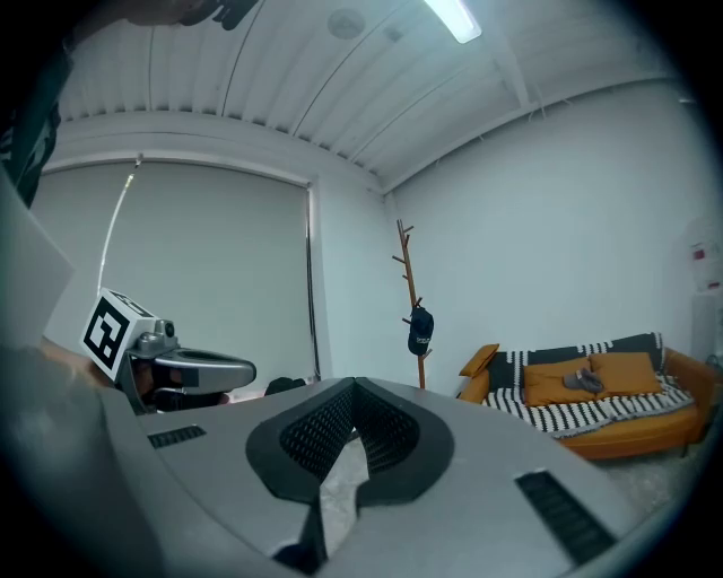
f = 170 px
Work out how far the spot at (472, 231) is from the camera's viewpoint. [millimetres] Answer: 1337 millimetres
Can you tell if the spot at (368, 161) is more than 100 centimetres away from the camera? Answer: yes
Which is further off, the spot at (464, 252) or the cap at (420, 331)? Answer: the spot at (464, 252)
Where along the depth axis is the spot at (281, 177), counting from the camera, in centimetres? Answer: 141.9 centimetres
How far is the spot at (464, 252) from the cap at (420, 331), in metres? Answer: 0.990 metres
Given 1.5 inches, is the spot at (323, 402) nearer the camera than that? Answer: no
